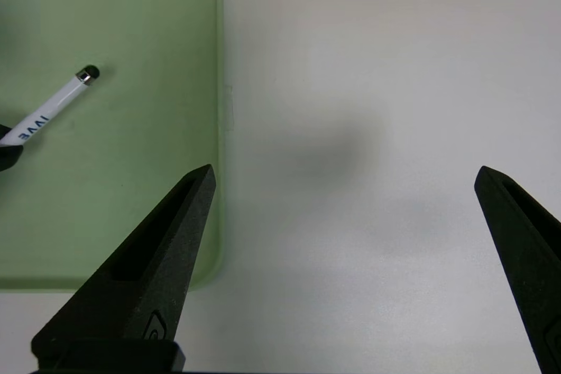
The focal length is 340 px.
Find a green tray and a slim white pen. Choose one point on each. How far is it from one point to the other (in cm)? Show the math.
Green tray: at (61, 207), depth ≈ 24.0 cm
Slim white pen: at (23, 131), depth ≈ 22.7 cm
Difference across the image ≈ 5.4 cm
Depth difference = 24.0 - 22.7 = 1.3 cm
Total distance = √(difference across the image² + depth difference²) = √(5.4² + 1.3²) = 5.6 cm
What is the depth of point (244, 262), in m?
0.241
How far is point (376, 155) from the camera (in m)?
0.239
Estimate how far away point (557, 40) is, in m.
0.236
